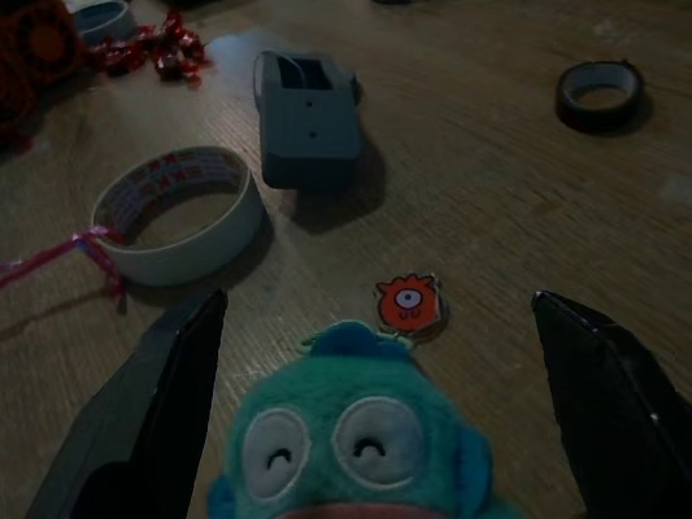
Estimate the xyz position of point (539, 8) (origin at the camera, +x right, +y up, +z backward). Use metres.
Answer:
(0.141, 0.184, -0.372)

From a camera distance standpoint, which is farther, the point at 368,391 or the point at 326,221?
the point at 326,221

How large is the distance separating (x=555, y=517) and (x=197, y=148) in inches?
9.27

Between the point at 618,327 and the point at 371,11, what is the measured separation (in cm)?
40.5

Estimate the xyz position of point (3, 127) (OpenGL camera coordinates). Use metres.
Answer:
(-0.262, 0.101, -0.388)

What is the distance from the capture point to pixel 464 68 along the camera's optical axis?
1.097 feet

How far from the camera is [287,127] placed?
0.857 ft

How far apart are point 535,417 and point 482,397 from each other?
18mm

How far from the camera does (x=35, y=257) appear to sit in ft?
0.886

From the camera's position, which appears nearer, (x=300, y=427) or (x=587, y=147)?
(x=300, y=427)

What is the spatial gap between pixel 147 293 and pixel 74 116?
22.7 centimetres

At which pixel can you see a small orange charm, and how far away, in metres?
[410,304], 0.214 metres

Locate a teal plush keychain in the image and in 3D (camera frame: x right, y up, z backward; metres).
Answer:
(362, 469), at (0.004, -0.053, -0.132)

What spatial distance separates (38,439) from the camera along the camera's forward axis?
20.2cm

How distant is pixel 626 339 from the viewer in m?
0.081

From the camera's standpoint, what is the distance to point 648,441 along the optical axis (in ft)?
0.223

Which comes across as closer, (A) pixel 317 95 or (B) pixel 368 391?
(B) pixel 368 391

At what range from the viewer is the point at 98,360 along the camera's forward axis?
223mm

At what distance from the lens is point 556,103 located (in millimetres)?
282
